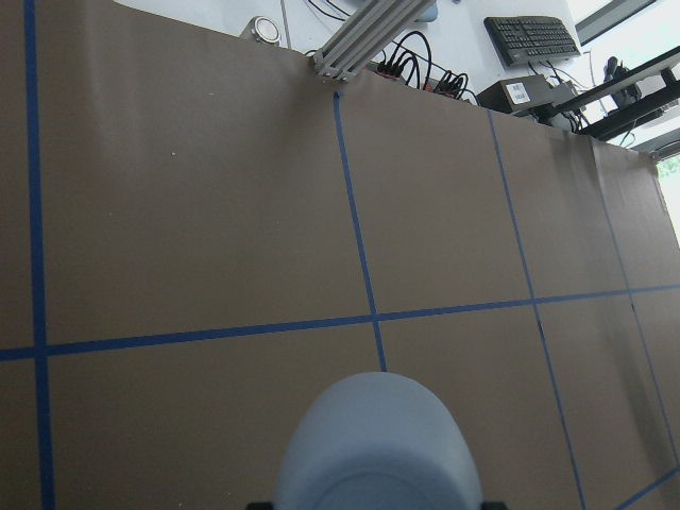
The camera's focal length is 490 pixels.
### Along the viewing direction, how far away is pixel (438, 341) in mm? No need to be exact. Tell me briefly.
About 750mm from the camera.

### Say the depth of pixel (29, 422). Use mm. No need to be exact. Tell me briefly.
Depth: 431mm.

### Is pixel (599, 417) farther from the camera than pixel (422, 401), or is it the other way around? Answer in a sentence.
It would be pixel (599, 417).

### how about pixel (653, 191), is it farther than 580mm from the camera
yes

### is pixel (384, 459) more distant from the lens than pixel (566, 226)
no

